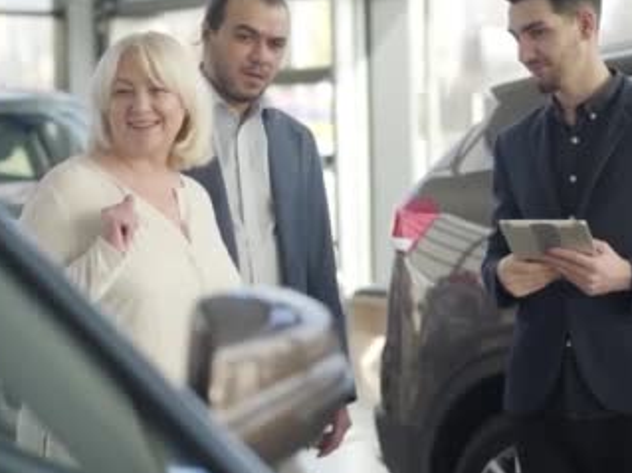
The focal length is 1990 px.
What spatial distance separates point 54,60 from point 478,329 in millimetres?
9395

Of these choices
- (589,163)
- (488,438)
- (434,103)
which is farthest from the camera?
(434,103)

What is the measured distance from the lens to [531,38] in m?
3.55

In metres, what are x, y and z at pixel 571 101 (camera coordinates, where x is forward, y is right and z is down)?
(3.61, 0.46, -0.25)

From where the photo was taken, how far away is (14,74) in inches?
545

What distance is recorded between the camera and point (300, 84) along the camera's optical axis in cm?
1128

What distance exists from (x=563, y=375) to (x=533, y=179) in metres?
0.38

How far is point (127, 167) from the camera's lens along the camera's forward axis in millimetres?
3275

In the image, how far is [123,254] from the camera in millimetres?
3034

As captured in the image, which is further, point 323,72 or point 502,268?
point 323,72

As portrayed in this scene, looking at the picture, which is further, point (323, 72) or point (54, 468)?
point (323, 72)

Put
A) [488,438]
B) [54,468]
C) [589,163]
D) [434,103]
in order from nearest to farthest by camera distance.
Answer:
1. [54,468]
2. [589,163]
3. [488,438]
4. [434,103]

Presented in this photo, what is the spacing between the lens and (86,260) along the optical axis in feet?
9.97

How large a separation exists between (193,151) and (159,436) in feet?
5.43

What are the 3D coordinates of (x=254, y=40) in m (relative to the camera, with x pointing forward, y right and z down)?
(3.89, -0.12, -0.38)

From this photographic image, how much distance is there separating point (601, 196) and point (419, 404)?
1.46 meters

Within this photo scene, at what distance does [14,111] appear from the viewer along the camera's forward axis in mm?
8310

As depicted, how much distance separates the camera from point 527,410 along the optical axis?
364 cm

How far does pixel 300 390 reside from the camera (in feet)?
6.41

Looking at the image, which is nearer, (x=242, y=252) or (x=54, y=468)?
(x=54, y=468)

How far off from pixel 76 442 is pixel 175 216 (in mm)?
1551

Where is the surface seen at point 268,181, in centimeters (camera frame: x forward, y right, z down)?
(399, -10, -11)

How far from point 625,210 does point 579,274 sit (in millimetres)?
162
